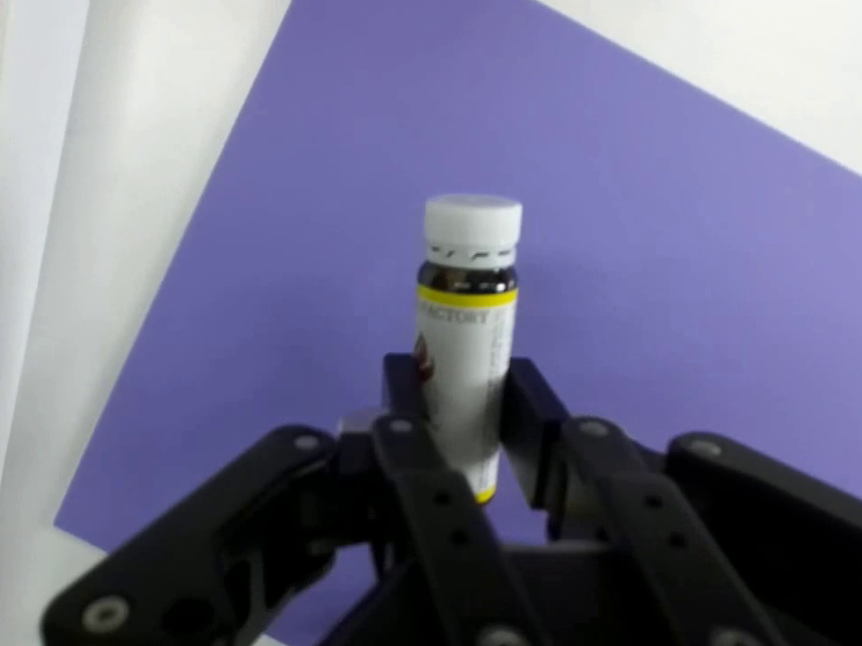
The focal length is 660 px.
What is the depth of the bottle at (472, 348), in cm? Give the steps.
True size: about 2.3 cm
Endpoints: (416, 345), (511, 351)
Size in pixels = sqrt((511 - 416)^2 + (351 - 345)^2) = 95 px
Distance from the camera = focal length * true size / size in pixels = 660 * 2.3 / 95 = 16.0 cm
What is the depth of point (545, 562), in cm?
9.4
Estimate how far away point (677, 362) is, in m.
0.236
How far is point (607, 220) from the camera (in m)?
0.229
